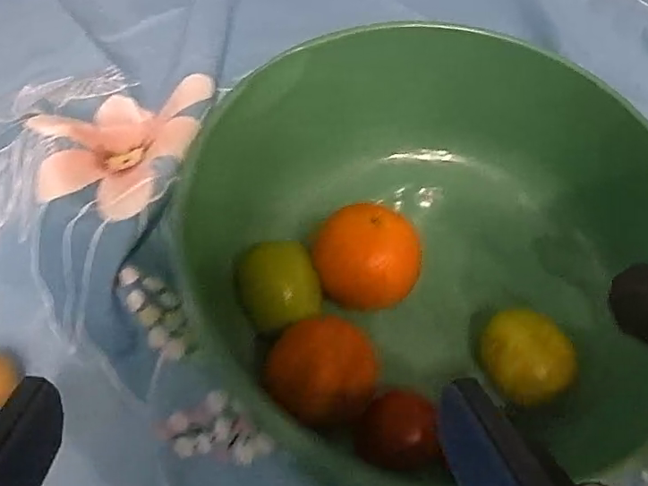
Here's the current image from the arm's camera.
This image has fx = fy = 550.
yellow-green fruit position in the image: (525,354)
darker orange position in the image: (321,370)
